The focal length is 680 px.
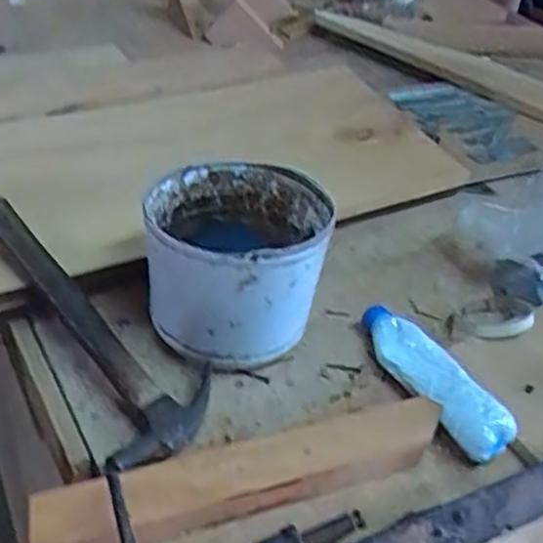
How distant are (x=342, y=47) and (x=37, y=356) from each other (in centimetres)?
87.5

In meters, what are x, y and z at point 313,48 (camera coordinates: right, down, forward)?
(0.079, -0.424, 1.304)

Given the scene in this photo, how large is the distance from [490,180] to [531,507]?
51.0 centimetres

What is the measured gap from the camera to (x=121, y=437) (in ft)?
1.965

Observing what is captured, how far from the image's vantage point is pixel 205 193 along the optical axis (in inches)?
27.78

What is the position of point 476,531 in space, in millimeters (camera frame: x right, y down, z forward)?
(165, 211, 549)

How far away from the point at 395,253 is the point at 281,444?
0.359 m

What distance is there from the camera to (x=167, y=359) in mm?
677

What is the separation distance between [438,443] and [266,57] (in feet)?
2.552

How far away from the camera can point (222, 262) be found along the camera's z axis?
57.4 centimetres

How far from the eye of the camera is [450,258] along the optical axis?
2.773ft

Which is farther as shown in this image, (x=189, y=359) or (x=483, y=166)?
(x=483, y=166)

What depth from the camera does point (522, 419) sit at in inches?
25.14

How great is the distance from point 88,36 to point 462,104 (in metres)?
0.674

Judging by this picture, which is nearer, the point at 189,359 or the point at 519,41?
the point at 189,359

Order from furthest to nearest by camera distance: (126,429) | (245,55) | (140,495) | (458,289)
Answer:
(245,55) > (458,289) > (126,429) > (140,495)

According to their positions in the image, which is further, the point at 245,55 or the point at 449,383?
the point at 245,55

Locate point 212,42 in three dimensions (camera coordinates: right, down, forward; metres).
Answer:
(-0.107, -0.416, 1.249)

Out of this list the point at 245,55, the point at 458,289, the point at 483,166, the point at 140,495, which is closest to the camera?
the point at 140,495

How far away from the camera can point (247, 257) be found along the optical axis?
1.857 feet

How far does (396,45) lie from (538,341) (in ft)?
2.366

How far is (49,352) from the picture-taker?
2.217ft

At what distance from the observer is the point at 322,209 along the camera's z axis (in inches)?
26.21
